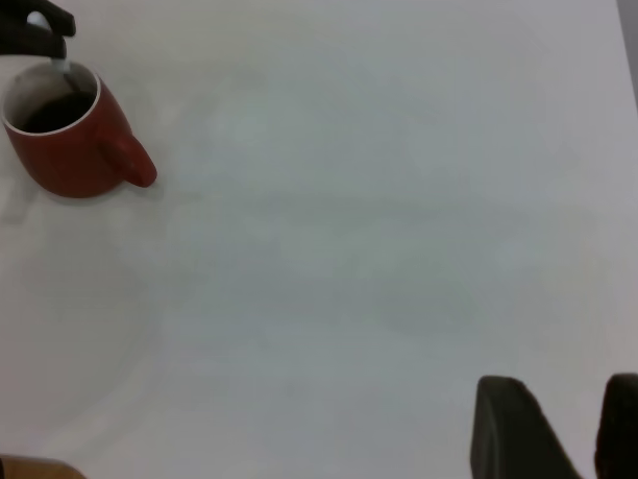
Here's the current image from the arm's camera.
I need to know: is the cup seen at 69,147 over 10 in from the camera?
[A] No [B] Yes
B
Give me the depth of the spot at 77,88.
[A] 31 in [B] 11 in [C] 15 in [D] 22 in
D
How far is the spot at 553,229 from me, looking through this camera?
[A] 7 in [B] 22 in [C] 4 in [D] 12 in
B
how far is the cup seen at 69,147 from the spot at 590,269 in real life
[A] 17 in [B] 25 in
A
Please determine whether the spot at 593,104 is closer to the camera than the spot at 590,269.
[A] Yes [B] No
B
Depth to the spot at 345,279, please.
[A] 10 in [B] 21 in [C] 31 in [D] 14 in
B
